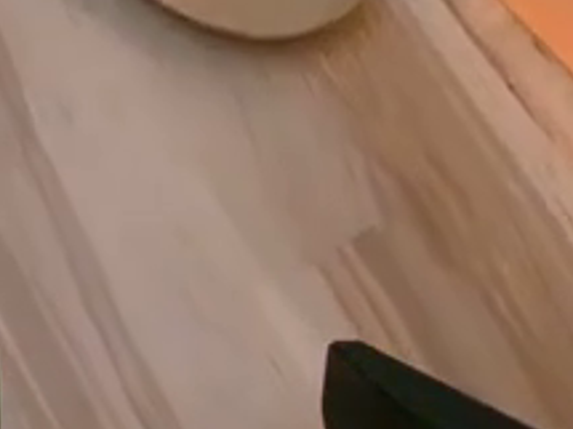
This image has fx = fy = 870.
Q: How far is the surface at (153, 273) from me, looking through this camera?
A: about 23.7 cm
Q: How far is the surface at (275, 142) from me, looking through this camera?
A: about 25.0 cm
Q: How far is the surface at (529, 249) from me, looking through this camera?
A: about 24.1 cm
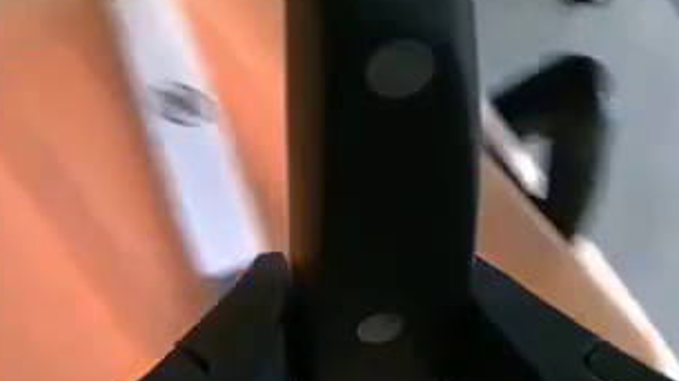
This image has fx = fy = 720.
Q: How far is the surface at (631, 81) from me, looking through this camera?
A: about 151.8 cm
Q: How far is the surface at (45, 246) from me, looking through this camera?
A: about 24.7 cm
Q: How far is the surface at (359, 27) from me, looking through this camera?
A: about 6.4 cm
